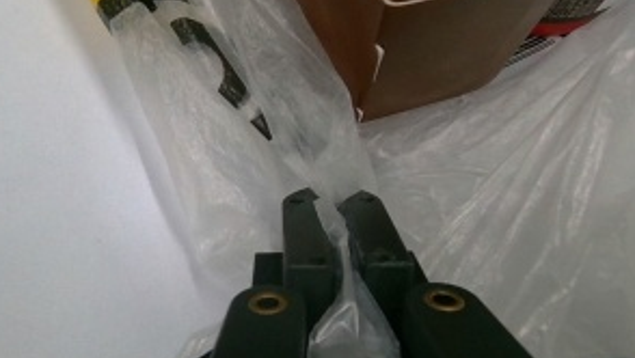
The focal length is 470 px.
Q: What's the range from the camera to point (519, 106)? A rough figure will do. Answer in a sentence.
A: It's about 114 millimeters away.
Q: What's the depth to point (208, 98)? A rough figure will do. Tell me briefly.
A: Roughly 94 millimeters from the viewpoint.
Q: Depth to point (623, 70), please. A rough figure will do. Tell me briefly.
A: 123 millimeters, roughly.
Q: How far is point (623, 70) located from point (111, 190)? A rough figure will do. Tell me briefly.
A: Estimated: 132 millimeters.
